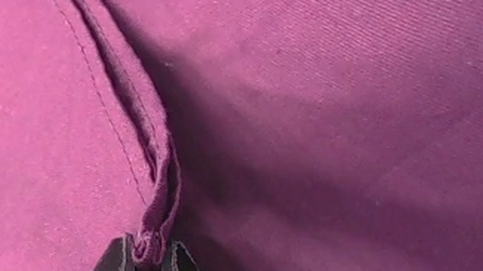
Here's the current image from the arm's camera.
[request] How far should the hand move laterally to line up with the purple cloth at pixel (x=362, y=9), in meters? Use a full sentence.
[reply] The lateral shift required before the jaws line up with the purple cloth at pixel (x=362, y=9) is 0.046 m right.
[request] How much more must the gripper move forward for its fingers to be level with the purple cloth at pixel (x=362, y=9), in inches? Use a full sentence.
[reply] In the pointing direction, the distance still to close between the jaws and the purple cloth at pixel (x=362, y=9) is 1.0 in.
